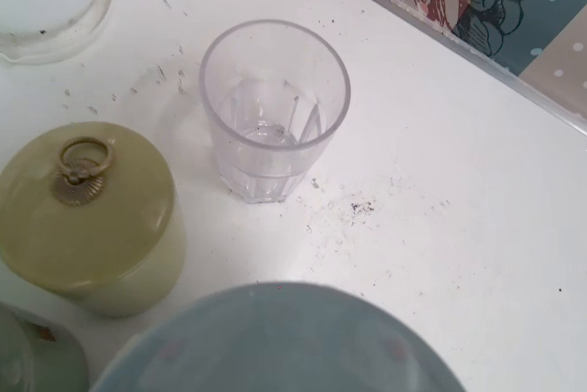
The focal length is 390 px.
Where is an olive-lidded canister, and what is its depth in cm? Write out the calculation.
Pixel: (85, 222)
Opposite edges: (58, 293), (132, 130)
Span in pixels = √((132 - 58)² + (293 - 130)²) = 179 px
Real span ≈ 7.6 cm
Distance = focal length × real span / span in pixels = 390 × 7.6 / 179 = 16.6 cm
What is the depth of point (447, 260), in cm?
28.1
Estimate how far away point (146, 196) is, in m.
0.18
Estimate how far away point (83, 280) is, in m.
0.16
